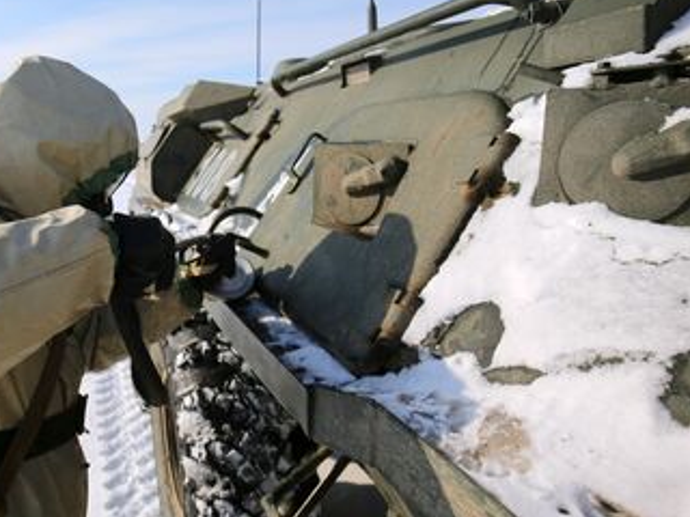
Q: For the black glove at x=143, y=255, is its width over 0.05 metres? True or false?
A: True
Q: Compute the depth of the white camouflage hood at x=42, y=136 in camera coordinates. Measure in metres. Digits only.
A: 1.53
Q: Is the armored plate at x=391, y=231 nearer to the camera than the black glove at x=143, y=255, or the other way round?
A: black glove
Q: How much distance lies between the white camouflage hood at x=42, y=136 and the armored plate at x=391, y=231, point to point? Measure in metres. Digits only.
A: 0.64
